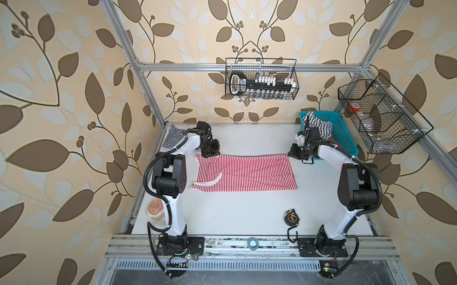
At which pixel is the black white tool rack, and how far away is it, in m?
(260, 87), 0.851 m
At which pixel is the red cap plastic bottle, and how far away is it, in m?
(365, 119), 0.715 m
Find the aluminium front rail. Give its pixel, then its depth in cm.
(119, 247), 76.5 cm
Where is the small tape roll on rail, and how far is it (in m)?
(253, 243), 0.766 m
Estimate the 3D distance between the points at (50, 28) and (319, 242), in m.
1.154
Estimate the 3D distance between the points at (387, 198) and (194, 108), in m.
1.144
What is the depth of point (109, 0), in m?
0.720
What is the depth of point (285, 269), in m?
0.709
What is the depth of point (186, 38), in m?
0.843
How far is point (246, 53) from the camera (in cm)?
89.1
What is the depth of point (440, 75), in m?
0.593
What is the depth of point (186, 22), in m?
0.788
